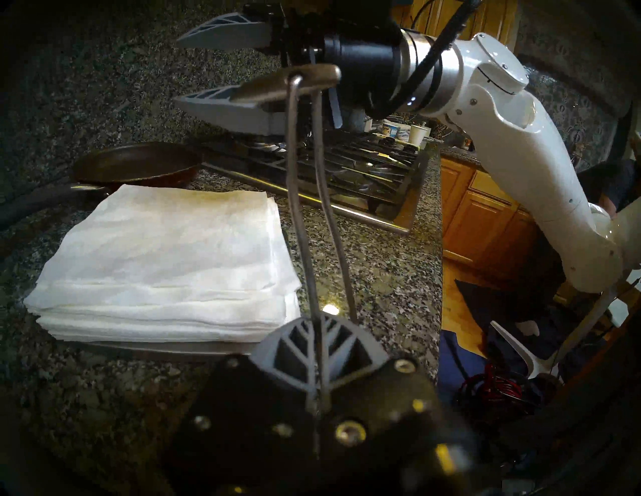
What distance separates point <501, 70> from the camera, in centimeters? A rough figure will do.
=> Roughly 18 centimeters.
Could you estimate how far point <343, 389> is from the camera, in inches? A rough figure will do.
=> Estimated at 3 inches.
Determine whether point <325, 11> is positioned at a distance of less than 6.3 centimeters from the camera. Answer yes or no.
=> no
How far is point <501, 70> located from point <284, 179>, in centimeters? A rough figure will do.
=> My estimate is 35 centimeters.
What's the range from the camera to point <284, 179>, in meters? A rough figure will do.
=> Depth: 0.44 meters.
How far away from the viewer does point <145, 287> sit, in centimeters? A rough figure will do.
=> 13 centimeters or so.
